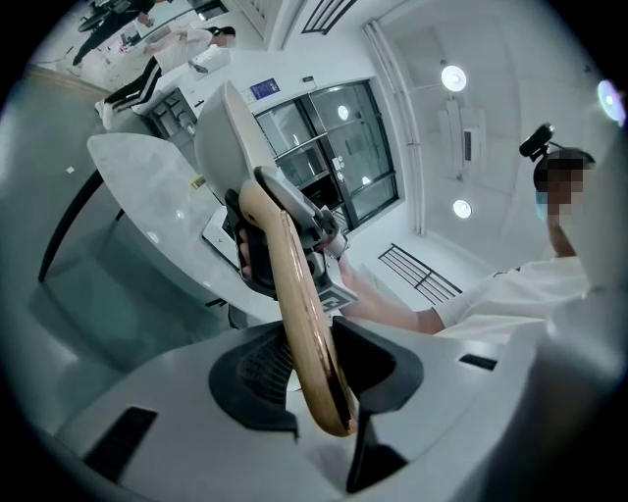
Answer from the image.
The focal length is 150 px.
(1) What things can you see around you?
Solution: wooden-handled object, white table, people, windows, ceiling lights
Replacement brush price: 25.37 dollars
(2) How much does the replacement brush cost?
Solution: 25.37 dollars
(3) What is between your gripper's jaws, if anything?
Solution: a light brown wooden handle
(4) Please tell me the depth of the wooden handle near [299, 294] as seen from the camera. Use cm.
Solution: 9 centimetres
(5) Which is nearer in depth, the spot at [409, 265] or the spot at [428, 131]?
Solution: The spot at [428, 131]
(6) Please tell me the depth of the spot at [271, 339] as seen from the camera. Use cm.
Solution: 8 centimetres
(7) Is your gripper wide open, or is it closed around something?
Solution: closed around something
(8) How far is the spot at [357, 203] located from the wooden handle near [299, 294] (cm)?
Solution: 424 centimetres
